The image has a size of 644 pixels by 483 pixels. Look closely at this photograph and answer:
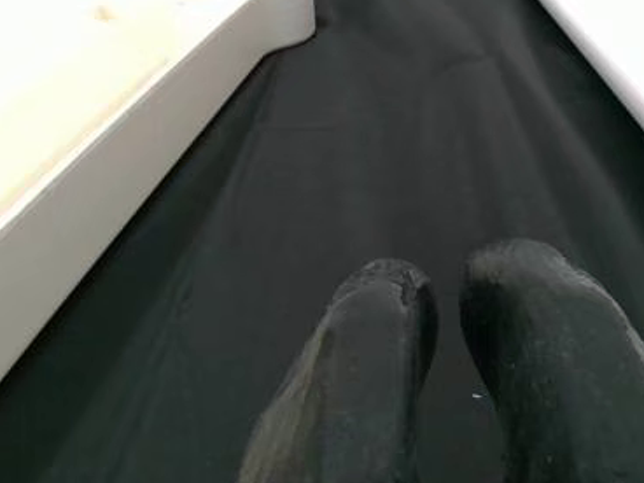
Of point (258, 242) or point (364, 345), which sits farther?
point (258, 242)

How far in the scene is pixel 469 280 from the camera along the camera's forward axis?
93mm

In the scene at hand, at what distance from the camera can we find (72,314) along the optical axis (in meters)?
0.209

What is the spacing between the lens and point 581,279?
0.262 ft

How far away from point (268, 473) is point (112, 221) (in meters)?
0.177

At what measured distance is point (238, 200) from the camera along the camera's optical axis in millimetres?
248

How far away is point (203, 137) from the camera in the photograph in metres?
0.287

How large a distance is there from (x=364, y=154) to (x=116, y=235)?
0.303ft

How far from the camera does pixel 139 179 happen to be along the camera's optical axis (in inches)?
9.50

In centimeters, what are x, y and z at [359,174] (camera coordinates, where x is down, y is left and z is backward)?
(-2.4, -1.4, -25.1)

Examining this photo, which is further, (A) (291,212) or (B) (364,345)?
(A) (291,212)

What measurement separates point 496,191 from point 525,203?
1.3cm

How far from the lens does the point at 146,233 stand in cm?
23.6

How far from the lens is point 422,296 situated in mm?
84

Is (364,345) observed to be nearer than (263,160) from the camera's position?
Yes

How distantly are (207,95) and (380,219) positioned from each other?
10.2 cm

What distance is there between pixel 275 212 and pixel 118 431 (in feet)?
0.304

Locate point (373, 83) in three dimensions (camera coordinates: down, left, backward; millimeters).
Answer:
(-73, -24, -319)

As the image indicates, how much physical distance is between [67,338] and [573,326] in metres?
0.162

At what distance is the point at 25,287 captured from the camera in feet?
0.648

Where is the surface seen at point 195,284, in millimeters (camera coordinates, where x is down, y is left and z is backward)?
(12, 37, -212)
